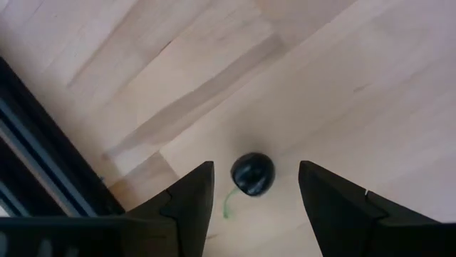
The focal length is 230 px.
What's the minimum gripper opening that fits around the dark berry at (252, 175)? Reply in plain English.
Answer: About 2.5 cm, judging by the image.
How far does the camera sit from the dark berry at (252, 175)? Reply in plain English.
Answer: 13.0 cm from the camera.
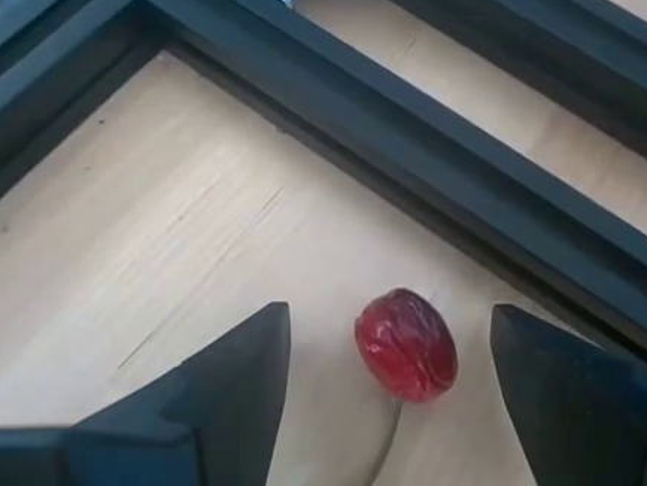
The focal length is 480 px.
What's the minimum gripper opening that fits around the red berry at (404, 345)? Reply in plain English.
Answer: About 2.0 cm, judging by the image.
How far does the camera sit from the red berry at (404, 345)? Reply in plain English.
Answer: 10.7 cm from the camera.
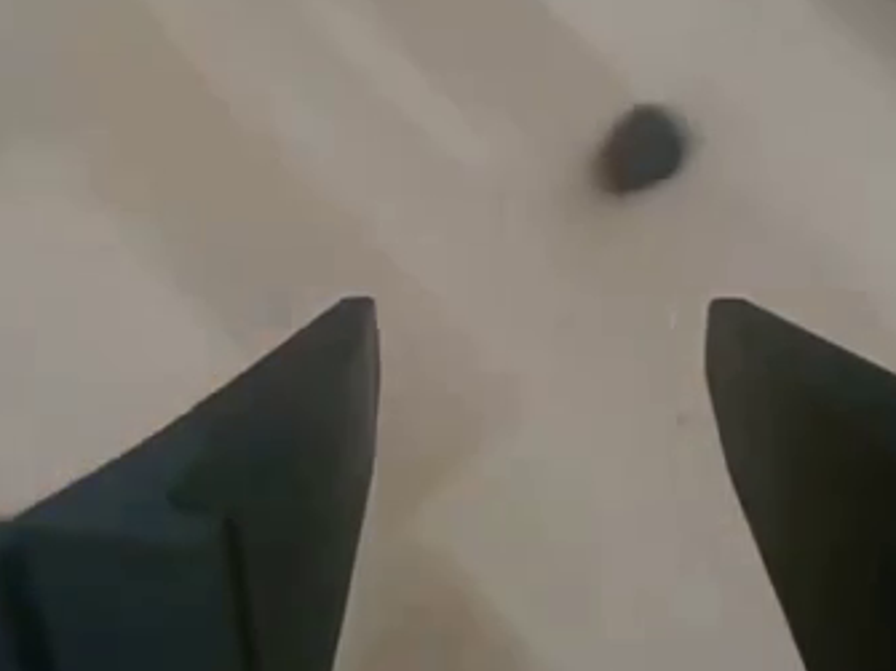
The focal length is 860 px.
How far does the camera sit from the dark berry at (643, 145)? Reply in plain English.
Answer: 26.4 cm from the camera.
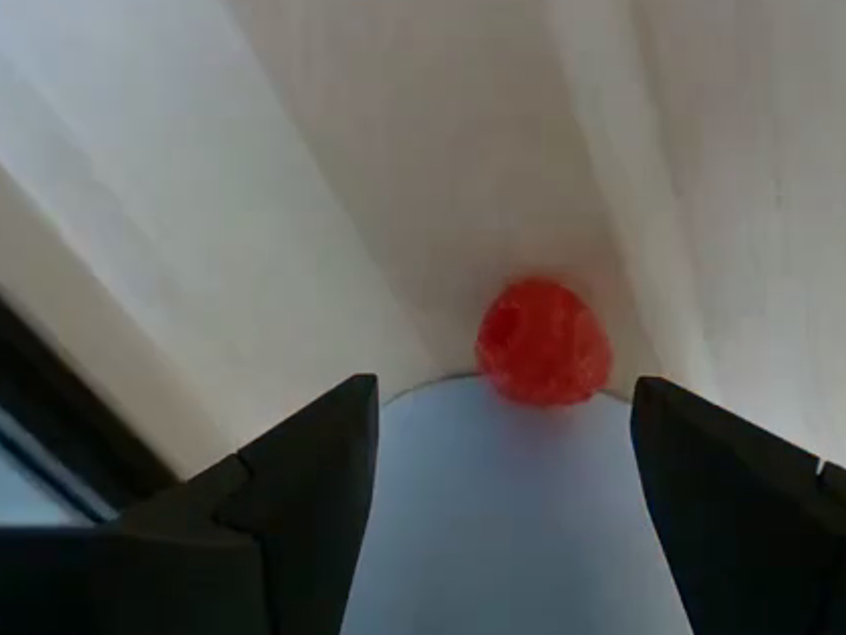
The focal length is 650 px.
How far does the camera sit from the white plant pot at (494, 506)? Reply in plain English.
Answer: 12.2 cm from the camera.
